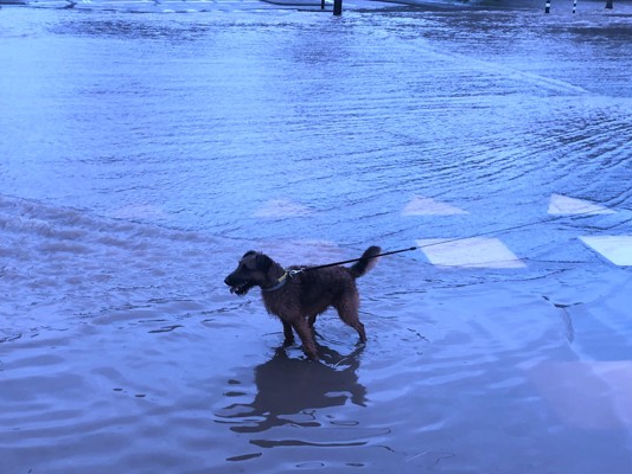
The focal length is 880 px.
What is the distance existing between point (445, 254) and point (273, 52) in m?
11.4

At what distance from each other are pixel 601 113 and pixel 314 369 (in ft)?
28.6

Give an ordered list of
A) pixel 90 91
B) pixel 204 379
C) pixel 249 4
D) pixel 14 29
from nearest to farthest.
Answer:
pixel 204 379
pixel 90 91
pixel 14 29
pixel 249 4

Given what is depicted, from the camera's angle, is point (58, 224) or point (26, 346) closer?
point (26, 346)

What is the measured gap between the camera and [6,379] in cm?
462

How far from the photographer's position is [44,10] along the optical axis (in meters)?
25.0

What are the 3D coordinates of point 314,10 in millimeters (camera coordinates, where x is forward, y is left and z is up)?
(27986, 42, 7223)

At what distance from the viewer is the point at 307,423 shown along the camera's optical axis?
4498 mm

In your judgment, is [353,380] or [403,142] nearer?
[353,380]

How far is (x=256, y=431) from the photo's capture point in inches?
172

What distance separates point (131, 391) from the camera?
4.62 meters

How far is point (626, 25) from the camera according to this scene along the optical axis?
2631cm

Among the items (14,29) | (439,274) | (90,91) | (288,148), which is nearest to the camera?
(439,274)

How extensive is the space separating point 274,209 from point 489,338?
273cm

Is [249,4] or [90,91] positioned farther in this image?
[249,4]

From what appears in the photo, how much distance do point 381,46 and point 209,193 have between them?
11.9 metres

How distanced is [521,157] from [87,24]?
14982 millimetres

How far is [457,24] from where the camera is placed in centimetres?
2489

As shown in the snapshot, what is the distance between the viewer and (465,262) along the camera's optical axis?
6752 mm

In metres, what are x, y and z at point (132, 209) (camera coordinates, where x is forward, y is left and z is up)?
(7.48, 1.58, 0.24)

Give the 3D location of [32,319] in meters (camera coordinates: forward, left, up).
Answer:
(5.35, 1.75, -0.51)

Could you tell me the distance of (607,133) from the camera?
11.1 meters

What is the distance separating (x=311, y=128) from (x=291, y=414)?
257 inches
